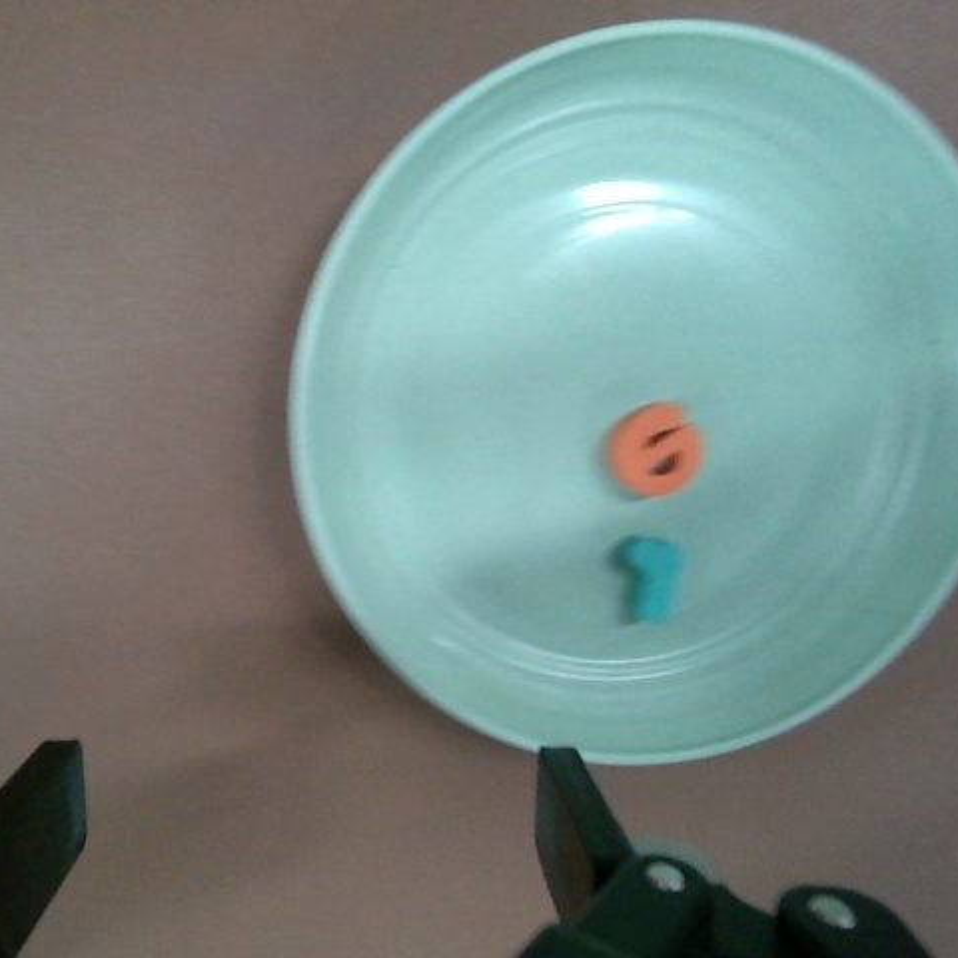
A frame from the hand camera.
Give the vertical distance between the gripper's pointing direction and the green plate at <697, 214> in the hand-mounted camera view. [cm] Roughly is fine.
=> 13 cm up.
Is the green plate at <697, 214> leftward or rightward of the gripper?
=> Right.
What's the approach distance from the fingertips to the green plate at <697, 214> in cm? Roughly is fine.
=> Around 7 cm.
